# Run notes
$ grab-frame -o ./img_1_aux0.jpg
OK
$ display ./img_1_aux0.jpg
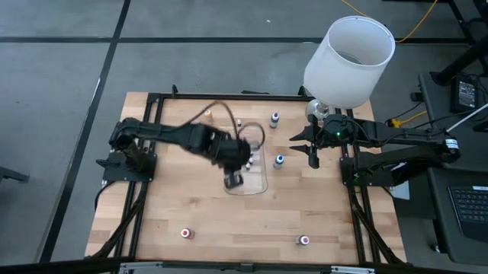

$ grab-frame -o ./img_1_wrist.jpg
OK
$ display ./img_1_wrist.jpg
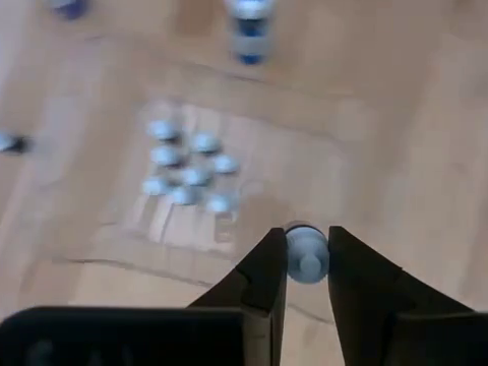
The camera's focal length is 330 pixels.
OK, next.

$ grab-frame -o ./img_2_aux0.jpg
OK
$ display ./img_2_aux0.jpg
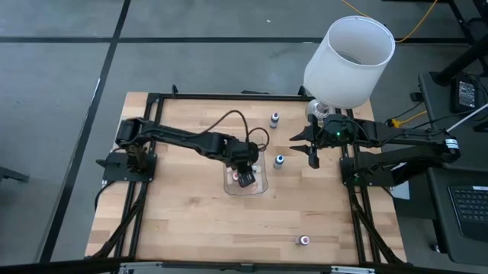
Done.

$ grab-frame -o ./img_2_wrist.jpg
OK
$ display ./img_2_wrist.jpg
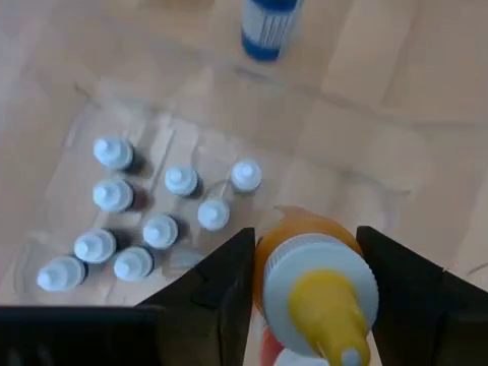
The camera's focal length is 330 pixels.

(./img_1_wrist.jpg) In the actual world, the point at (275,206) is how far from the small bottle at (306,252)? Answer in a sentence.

The distance from the point at (275,206) to the small bottle at (306,252) is 24 cm.

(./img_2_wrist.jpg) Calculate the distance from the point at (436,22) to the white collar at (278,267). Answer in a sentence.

In the real scene, the point at (436,22) and the white collar at (278,267) are separated by 27 cm, point to point.

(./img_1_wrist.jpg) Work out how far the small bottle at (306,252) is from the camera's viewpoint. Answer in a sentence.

The distance from the camera to the small bottle at (306,252) is 9 cm.

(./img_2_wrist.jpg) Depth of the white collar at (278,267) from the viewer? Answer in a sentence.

The camera depth at the white collar at (278,267) is 8 cm.

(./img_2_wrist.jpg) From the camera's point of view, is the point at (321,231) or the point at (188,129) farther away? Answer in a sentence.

As for the point at (188,129) and the point at (321,231), the farther away is the point at (188,129).

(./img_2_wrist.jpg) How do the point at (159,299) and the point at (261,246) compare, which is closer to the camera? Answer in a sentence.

Of the two, the point at (159,299) and the point at (261,246), the one nearest the camera is the point at (159,299).

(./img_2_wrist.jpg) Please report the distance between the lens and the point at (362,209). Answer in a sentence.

The estimated depth of the point at (362,209) from the camera is 23 cm.

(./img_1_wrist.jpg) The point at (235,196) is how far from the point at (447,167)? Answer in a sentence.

The estimated distance from the point at (235,196) to the point at (447,167) is 23 cm.

